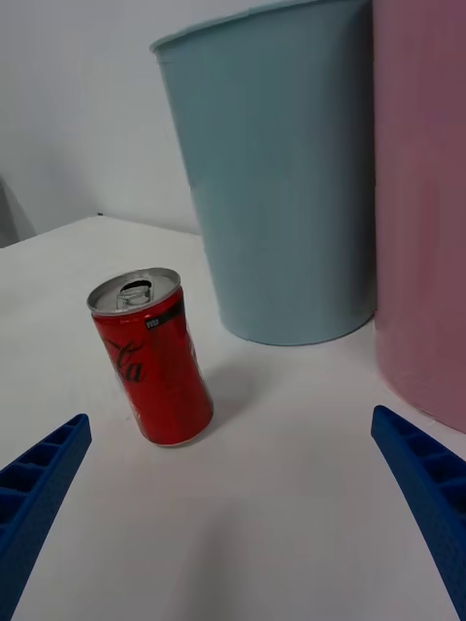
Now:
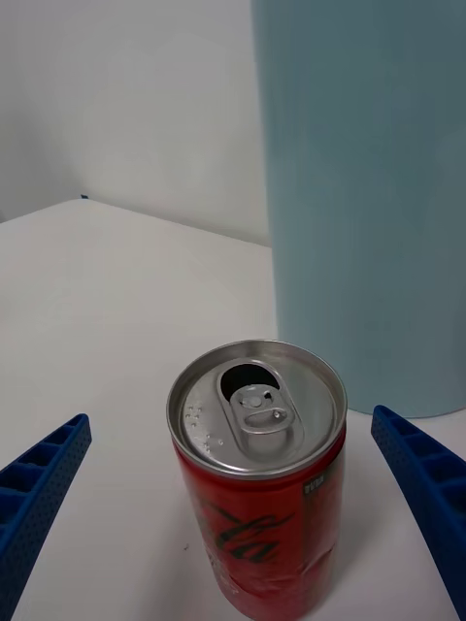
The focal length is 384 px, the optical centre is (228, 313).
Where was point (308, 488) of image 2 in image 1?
[148, 324]
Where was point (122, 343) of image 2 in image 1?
hidden
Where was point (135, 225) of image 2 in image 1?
[135, 233]
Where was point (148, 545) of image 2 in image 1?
[102, 417]
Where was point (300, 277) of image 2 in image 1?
[210, 247]
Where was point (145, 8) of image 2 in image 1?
[134, 65]
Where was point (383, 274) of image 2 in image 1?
[249, 237]
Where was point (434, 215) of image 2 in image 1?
[265, 197]
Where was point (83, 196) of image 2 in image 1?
[99, 213]
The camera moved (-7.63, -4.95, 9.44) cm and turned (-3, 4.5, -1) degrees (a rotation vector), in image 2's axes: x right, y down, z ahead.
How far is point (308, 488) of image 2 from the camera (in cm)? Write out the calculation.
Match in image 1: (148, 324)
Lens distortion: small
Without the rotation = (148, 324) rotated by (3, -4.5, 1) degrees = (116, 302)
Disparity in x = 116 − 308 = -192 px
Pixels from centre = 116 − 228 = -112 px
Depth = (focal length × move right − pixels from centre × move ahead) / disparity = (384 × (-7.63) − (-112) × 9.44) / (-192) = (-2929.92 − (-1057.28)) / (-192) = -1872.64 / (-192) = 9.8 cm
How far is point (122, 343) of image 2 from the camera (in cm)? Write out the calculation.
Match in image 1: hidden, so can't triangulate
Depth by eye ≈ 31.2 cm
